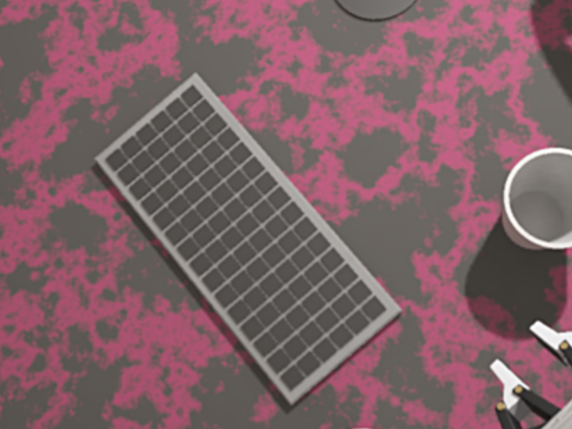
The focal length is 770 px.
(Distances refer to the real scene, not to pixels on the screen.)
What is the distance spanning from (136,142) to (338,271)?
0.230 metres

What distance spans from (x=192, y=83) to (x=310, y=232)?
18.7 centimetres

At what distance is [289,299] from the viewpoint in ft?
2.289

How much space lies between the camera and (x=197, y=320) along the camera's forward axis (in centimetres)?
72.3

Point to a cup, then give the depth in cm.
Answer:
(554,200), 69.5 cm

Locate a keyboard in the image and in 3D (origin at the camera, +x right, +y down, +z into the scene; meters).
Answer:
(247, 239), at (-0.035, 0.023, 0.715)

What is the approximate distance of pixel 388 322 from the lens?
27.36 inches

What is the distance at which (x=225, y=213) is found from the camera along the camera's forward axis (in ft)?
2.371

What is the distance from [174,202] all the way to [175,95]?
106 millimetres

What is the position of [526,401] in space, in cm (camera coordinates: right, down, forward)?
(14.6, 11.4, 47.0)

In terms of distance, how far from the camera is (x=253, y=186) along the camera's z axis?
0.720 metres

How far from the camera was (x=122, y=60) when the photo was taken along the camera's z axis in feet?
2.556

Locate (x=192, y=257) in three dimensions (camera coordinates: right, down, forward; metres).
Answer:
(-0.087, 0.040, 0.719)

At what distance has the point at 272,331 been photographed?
695mm

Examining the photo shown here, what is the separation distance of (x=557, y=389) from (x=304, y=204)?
0.898 ft

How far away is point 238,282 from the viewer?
0.707 meters
